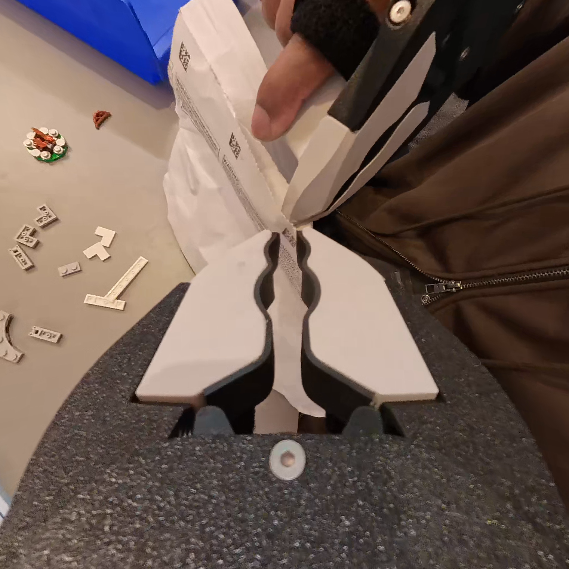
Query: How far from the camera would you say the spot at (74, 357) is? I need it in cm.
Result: ~27.2cm
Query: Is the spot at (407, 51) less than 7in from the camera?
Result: yes
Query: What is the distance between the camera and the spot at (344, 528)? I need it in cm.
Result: ~4.6cm
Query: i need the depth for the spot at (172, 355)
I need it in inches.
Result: ~2.9in
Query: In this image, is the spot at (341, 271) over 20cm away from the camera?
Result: no
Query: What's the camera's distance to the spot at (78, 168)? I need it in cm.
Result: ~28.8cm
